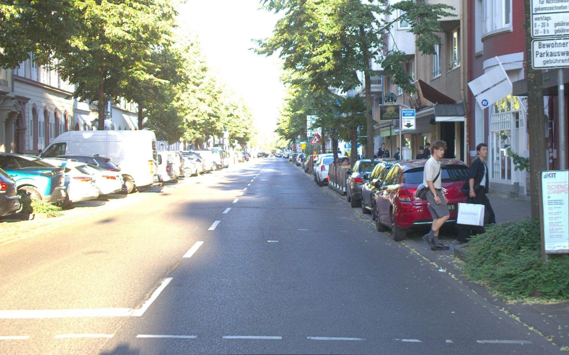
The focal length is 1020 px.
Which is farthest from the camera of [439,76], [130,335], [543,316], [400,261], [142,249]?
[439,76]

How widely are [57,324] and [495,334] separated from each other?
156 inches

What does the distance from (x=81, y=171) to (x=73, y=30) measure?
4.84m

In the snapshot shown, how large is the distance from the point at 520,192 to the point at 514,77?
433 cm

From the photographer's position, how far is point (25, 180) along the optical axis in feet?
77.5

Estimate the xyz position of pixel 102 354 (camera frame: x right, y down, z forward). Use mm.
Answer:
(-1400, 1398, 7917)

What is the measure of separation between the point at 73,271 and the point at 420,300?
5054 mm

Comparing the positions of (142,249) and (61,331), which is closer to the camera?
(61,331)

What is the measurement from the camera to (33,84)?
50221 millimetres

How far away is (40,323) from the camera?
9375 millimetres

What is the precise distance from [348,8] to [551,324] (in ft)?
86.6

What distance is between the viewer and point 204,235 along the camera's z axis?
63.8 feet

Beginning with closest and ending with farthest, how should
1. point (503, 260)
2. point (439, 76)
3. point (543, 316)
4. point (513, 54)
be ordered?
point (543, 316)
point (503, 260)
point (513, 54)
point (439, 76)

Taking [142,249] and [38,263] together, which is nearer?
[38,263]

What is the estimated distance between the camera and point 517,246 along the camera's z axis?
12.7 m

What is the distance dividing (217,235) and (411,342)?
11.0 m

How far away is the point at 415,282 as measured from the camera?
1254cm

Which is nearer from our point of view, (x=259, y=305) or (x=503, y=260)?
(x=259, y=305)

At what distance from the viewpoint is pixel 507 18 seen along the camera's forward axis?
31.0 meters

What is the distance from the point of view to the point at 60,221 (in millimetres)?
24474

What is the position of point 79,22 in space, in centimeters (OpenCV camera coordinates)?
(-509, -379, 2551)

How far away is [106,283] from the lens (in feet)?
40.2

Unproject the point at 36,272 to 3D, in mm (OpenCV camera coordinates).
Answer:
(-3282, 1310, 13561)
